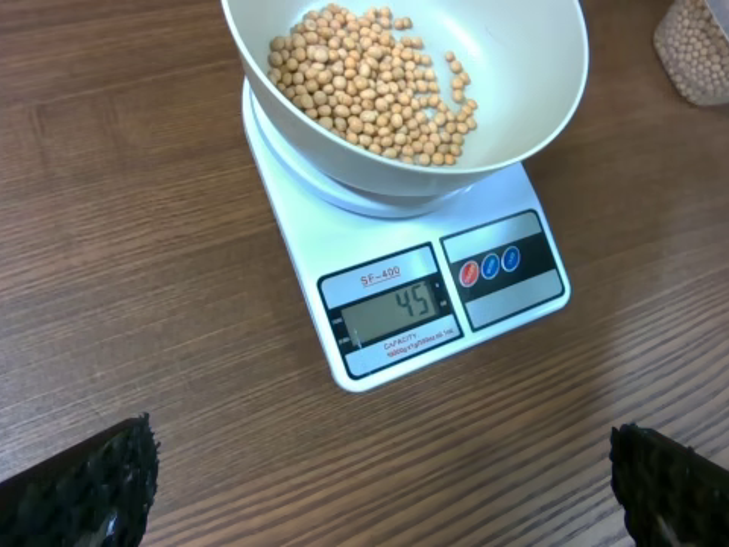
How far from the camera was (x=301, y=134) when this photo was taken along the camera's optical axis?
0.198m

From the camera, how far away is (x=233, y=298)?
26.3cm

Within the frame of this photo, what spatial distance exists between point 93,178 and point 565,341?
28.1 cm

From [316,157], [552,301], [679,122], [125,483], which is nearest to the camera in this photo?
[125,483]

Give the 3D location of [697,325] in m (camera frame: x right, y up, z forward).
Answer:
(0.223, -0.035, 0.314)

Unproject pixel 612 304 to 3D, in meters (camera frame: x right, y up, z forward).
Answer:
(0.160, -0.020, 0.306)

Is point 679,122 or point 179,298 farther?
point 679,122

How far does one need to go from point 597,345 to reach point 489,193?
0.382 ft

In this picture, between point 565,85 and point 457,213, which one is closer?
point 565,85

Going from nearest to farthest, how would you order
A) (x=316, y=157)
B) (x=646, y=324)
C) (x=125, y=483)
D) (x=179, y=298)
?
(x=125, y=483), (x=316, y=157), (x=179, y=298), (x=646, y=324)

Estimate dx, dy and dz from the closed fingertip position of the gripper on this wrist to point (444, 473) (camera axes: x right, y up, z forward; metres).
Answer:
(0.037, -0.072, 0.163)

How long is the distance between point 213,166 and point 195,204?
0.025 m

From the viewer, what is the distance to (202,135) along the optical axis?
11.20 inches

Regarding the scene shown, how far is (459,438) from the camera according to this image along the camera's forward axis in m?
0.264

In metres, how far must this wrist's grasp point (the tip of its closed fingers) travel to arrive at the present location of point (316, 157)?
0.150

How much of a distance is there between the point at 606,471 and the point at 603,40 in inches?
12.39

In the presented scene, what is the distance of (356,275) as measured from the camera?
0.838 feet

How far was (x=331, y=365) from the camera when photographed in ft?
0.808

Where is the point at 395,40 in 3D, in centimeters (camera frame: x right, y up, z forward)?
(1.8, 13.0, 27.4)

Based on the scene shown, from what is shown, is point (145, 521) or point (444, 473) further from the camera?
point (444, 473)

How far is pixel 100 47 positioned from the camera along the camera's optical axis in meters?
0.288

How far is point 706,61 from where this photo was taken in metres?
0.336

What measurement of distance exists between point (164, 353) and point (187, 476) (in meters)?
0.060

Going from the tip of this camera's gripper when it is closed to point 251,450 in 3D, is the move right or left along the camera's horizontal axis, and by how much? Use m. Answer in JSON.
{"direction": "left", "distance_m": 0.060}

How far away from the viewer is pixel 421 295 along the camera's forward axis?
26.2 centimetres

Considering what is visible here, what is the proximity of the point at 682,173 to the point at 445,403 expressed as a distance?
25.3 centimetres

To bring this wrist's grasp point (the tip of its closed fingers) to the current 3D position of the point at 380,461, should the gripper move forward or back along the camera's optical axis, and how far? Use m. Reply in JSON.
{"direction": "forward", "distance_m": 0.159}
